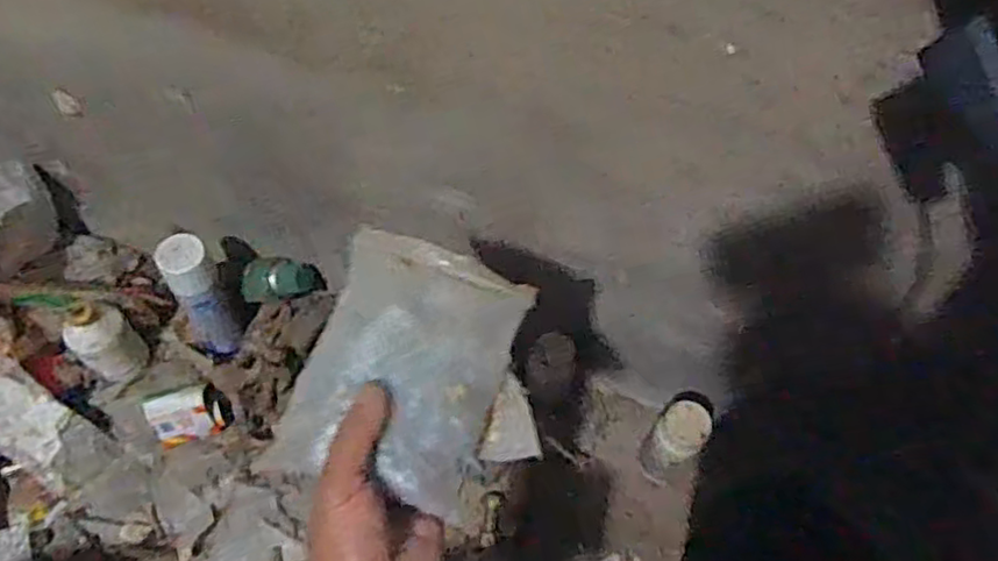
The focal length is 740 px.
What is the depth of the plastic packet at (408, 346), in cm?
41.7
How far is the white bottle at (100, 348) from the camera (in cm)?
94.3
